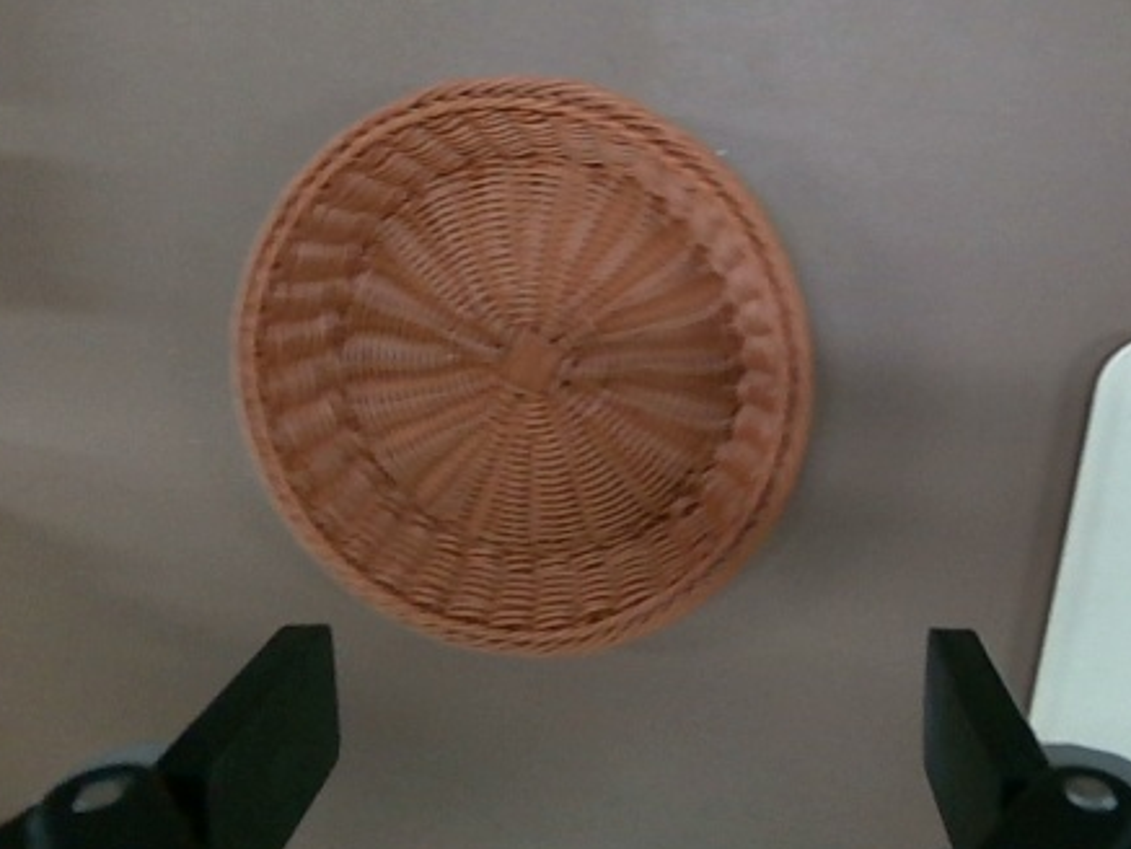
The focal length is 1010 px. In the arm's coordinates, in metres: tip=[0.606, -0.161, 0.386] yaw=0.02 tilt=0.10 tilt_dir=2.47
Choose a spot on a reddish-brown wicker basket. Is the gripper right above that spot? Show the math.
Reddish-brown wicker basket: pixel (526, 337)
Where the gripper would land: (738, 345)
Offset right in the image ~ -0.114 m
Offset up in the image ~ 0.004 m
Image right, in the arm's axes = (cos(yaw), sin(yaw)) = (cos(0.02), sin(0.02)) = (1.000, 0.020)
Image up, in the arm's axes = (-sin(yaw), cos(yaw)) = (-0.020, 1.000)
Move = offset right * image right + offset up * image up = -0.114 * (1.000, 0.020) + 0.004 * (-0.020, 1.000) = (-0.114, 0.002) m
Target = tip + move = (0.606, -0.161) + (-0.114, 0.002) = (0.492, -0.159) m
Length of the move = sqrt((-0.114)**2 + 0.002**2) = 0.114 m
Lined up (within 0.02 m)? 0.114 >= 0.02, so no
